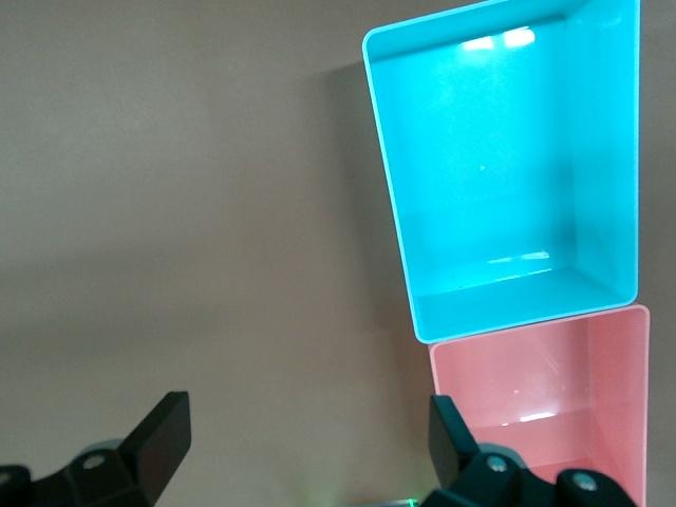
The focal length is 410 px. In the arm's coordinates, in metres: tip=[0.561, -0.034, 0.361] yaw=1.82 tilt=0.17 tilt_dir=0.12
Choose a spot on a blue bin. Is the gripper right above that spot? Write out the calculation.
Blue bin: pixel (505, 99)
Going straight down, the gripper lands at: (335, 221)
Offset right in the image ~ 0.200 m
Offset up in the image ~ 0.144 m
Image right, in the arm's axes = (cos(yaw), sin(yaw)) = (cos(1.82), sin(1.82)) = (-0.247, 0.969)
Image up, in the arm's axes = (-sin(yaw), cos(yaw)) = (-0.969, -0.247)
Move = offset right * image right + offset up * image up = 0.200 * (-0.247, 0.969) + 0.144 * (-0.969, -0.247) = (-0.189, 0.158) m
Goal = tip + move = (0.561, -0.034) + (-0.189, 0.158) = (0.372, 0.124) m
Distance to move = sqrt((-0.189)**2 + 0.158**2) = 0.246 m
Lined up (within 0.02 m)? 0.246 >= 0.02, so no
